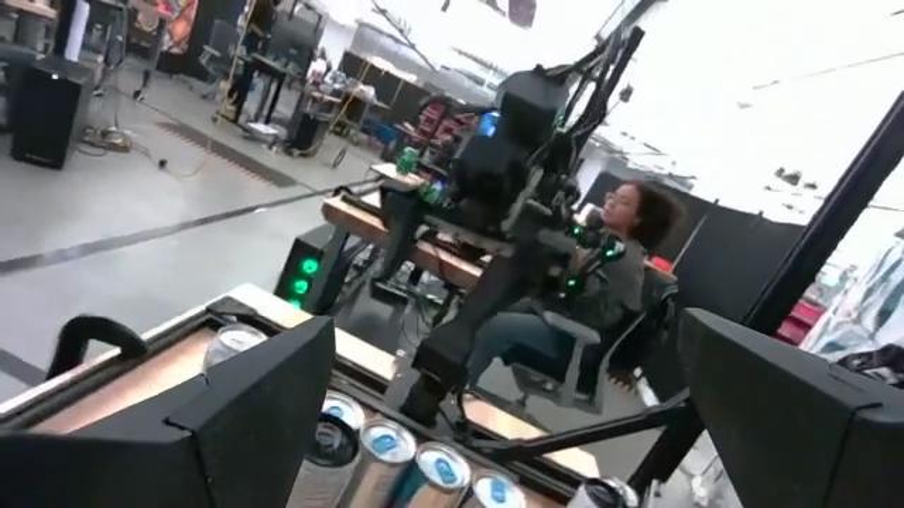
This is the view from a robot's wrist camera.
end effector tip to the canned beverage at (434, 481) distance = 326 mm
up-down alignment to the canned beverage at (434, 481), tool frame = down by 255 mm
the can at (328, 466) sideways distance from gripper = left by 100 mm
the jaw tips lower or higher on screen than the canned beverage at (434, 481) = higher
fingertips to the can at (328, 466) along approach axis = 156 mm
